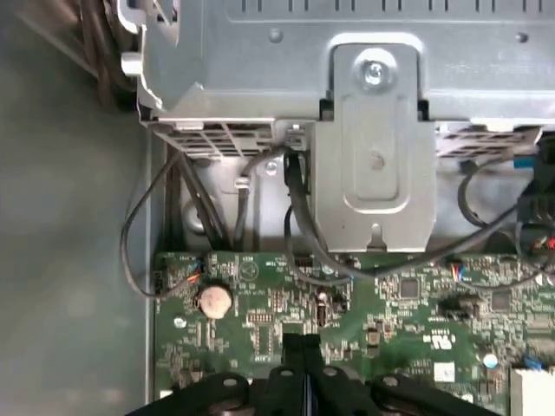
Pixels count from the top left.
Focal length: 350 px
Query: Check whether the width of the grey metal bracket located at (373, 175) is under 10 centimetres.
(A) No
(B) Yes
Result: (B)
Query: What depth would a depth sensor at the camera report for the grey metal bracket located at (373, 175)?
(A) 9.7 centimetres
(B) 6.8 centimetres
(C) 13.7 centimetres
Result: (C)
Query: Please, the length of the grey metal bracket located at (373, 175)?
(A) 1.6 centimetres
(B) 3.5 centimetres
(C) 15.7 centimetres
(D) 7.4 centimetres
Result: (D)
